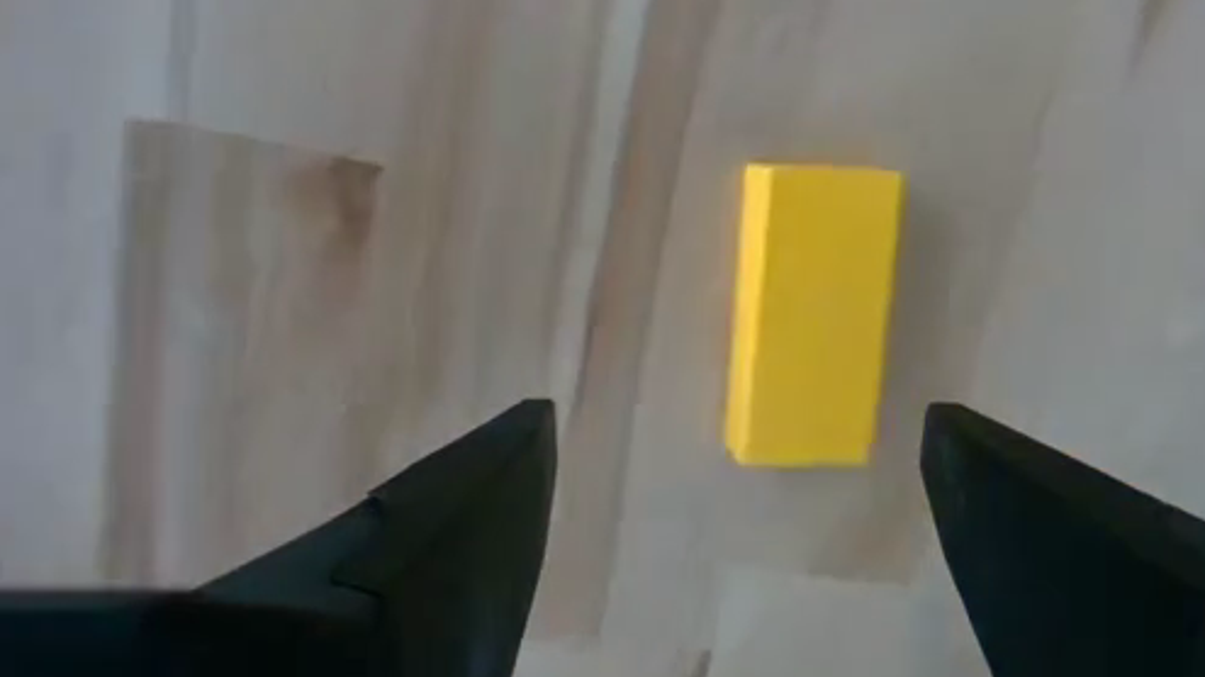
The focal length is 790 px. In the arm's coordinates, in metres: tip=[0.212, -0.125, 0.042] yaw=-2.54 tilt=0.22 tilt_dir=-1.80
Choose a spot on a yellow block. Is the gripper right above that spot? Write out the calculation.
Yellow block: at (816, 310)
Spot straight below the gripper: (685, 340)
Gap right in the image: about 0.024 m
Gap up in the image: about 0.008 m
Image right, in the arm's axes = (cos(yaw), sin(yaw)) = (cos(-2.54), sin(-2.54)) = (-0.824, -0.566)
Image up, in the arm's axes = (-sin(yaw), cos(yaw)) = (0.566, -0.824)
Move = gap right * image right + gap up * image up = 0.024 * (-0.824, -0.566) + 0.008 * (0.566, -0.824) = (-0.015, -0.020) m
Target = tip + move = (0.212, -0.125) + (-0.015, -0.020) = (0.197, -0.145) m
Length of the move = sqrt((-0.015)^2 + (-0.020)^2) = 0.025 m
Lined up (within 0.02 m)? 0.025 >= 0.02, so no
